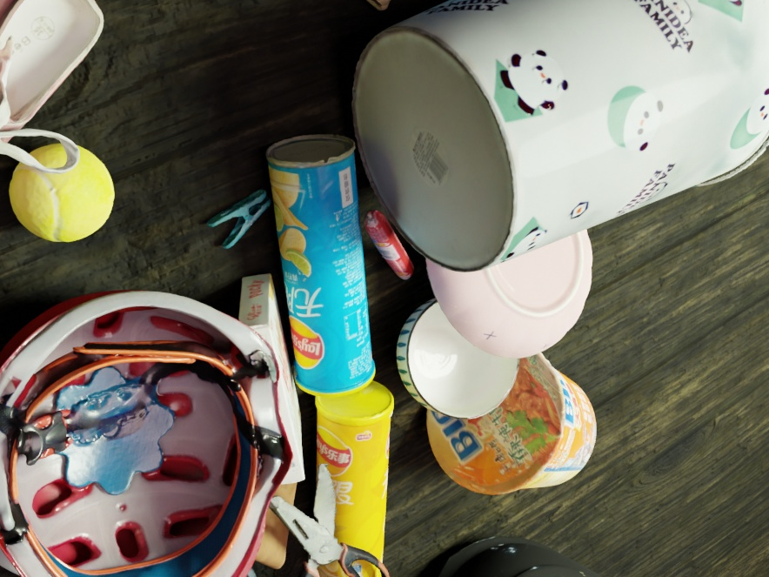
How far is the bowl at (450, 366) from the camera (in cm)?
75.9
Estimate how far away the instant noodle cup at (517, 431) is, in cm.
80.8
